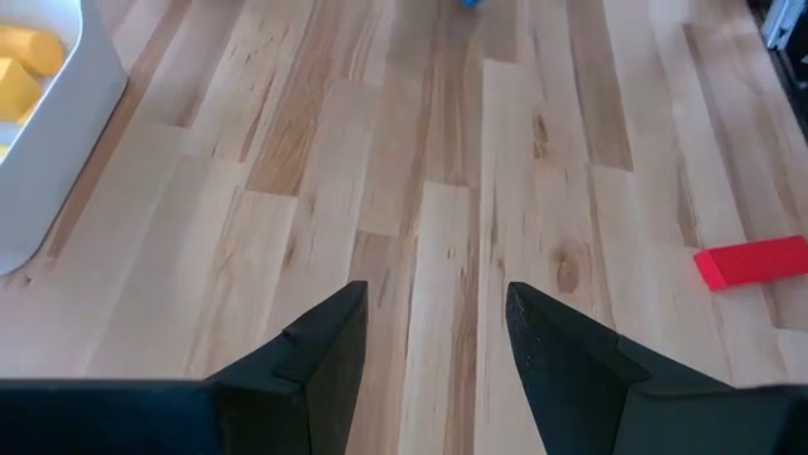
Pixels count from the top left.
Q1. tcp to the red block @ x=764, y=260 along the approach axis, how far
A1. 0.182 metres

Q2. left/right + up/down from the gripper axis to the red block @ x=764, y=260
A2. 0.258 metres to the right, 0.069 metres down

